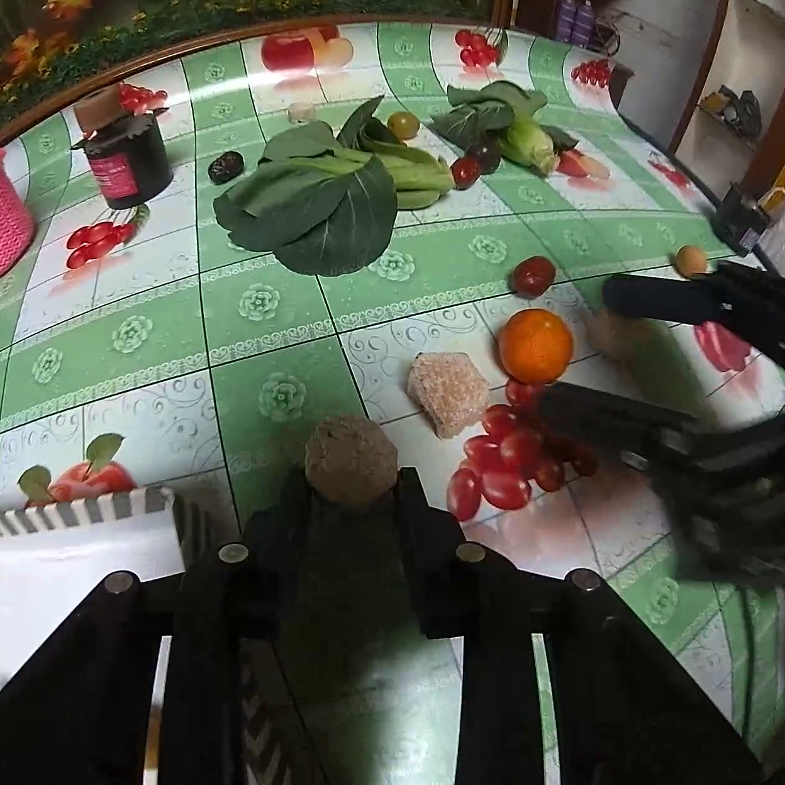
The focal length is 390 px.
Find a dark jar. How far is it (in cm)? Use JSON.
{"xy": [126, 153], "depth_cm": 19.3}
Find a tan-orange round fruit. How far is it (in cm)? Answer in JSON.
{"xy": [534, 340], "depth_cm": 14.1}
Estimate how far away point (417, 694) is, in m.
0.101
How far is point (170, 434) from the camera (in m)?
0.148
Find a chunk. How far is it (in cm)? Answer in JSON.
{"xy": [448, 385], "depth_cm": 13.9}
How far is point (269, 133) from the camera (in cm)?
27.4
